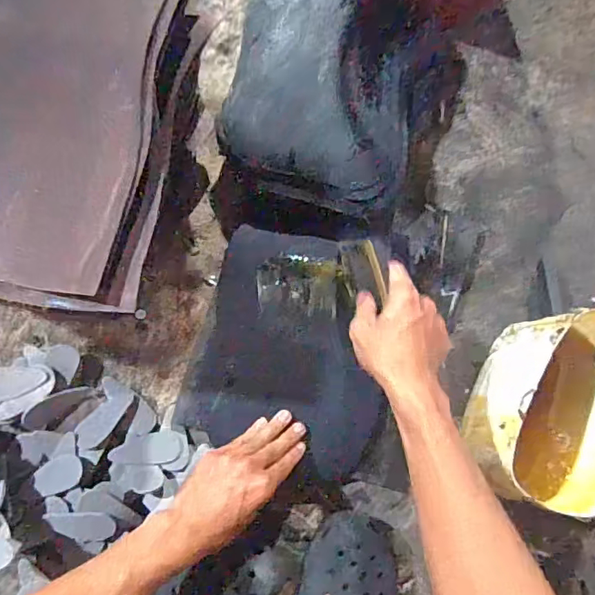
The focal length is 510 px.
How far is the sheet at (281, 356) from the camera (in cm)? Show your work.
Opposite edges: (287, 234), (216, 447)
Actual span ≈ 25.0 cm
Span in pixels = √((287 - 216)² + (447 - 234)²) = 225 px
Distance from the camera = focal length · actual span / span in pixels = 510 · 25.0 / 225 = 56.7 cm
